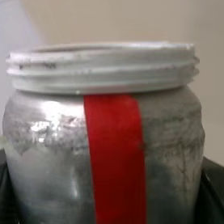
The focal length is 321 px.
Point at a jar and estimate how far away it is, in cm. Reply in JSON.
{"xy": [104, 207], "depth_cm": 6.0}
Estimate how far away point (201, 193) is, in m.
0.070
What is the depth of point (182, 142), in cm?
6.1
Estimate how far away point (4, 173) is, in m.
0.074
